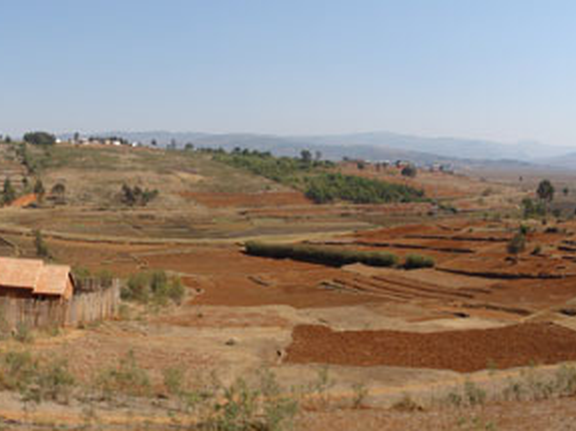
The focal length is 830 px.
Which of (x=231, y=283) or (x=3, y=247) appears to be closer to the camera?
(x=231, y=283)

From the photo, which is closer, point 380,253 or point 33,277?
point 33,277

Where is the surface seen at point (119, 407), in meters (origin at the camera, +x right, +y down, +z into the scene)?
(-3.08, 3.81, 18.19)

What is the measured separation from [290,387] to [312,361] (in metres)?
3.99

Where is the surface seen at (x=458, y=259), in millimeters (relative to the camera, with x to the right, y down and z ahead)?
(13094, 3424, 63775)

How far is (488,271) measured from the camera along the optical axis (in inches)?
2224

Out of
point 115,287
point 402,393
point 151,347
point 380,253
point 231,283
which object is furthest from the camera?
point 380,253

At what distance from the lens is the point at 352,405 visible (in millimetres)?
19263

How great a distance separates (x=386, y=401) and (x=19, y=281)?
1890cm

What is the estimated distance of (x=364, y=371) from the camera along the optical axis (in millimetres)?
24682

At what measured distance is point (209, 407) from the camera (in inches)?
689

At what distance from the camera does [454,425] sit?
16.3m

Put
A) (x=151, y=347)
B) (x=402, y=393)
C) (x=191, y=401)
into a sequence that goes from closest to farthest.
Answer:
(x=191, y=401) → (x=402, y=393) → (x=151, y=347)

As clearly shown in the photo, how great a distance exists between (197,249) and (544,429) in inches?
2632

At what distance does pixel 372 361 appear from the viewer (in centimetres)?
2629

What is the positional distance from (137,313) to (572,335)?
17.1 m

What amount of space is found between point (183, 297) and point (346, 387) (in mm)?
22983

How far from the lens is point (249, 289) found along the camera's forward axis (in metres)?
51.7

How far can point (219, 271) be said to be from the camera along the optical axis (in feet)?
210

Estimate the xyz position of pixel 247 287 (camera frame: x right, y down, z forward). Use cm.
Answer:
(-198, 432, 5281)

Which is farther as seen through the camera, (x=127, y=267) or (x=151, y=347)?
(x=127, y=267)

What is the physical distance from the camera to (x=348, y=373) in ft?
79.8

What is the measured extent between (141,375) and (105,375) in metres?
0.74
